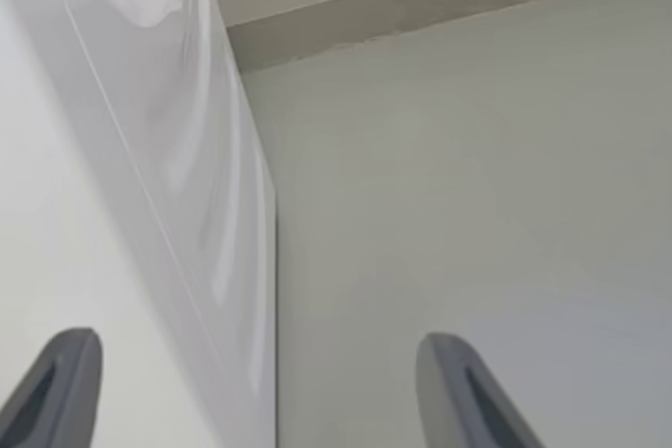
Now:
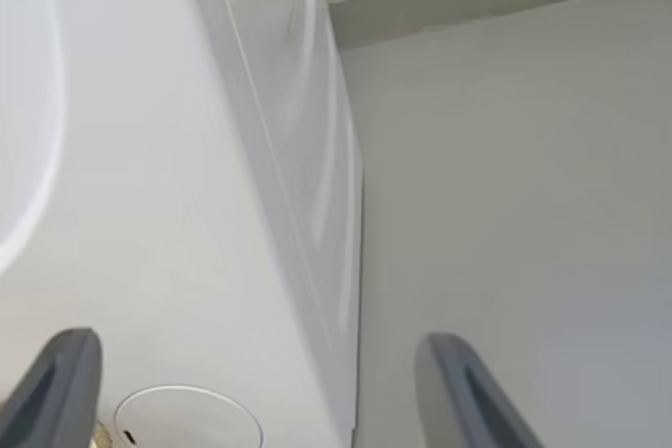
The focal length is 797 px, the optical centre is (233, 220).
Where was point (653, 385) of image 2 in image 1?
[577, 432]
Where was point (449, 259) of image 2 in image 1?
[365, 298]
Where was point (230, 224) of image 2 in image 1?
[106, 308]
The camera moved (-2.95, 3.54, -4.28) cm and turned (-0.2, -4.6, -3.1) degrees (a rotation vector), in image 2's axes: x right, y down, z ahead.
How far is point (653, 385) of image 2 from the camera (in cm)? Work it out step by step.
In image 1: (577, 432)
Lens distortion: small
With the camera's turn undone = (577, 432) rotated by (0.2, 4.6, 3.1) degrees = (643, 458)
Shift in y = 458 - 385 = 73 px
Pixels from centre = 458 - 220 = 238 px
Depth = (focal length * move down - pixels from centre * move ahead) / shift = (797 * 3.54 - 238 * (-4.28)) / 73 = (2821.38 - (-1018.64)) / 73 = 3840.02 / 73 = 52.6 cm
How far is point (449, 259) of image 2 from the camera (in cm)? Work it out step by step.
In image 1: (365, 298)
Lens distortion: small
With the camera's turn undone = (365, 298) rotated by (0.2, 4.6, 3.1) degrees = (427, 305)
Shift in y = 305 - 259 = 46 px
Pixels from centre = 305 - 220 = 85 px
Depth = (focal length * move down - pixels from centre * move ahead) / shift = (797 * 3.54 - 85 * (-4.28)) / 46 = (2821.38 - (-363.8)) / 46 = 3185.18 / 46 = 69.2 cm
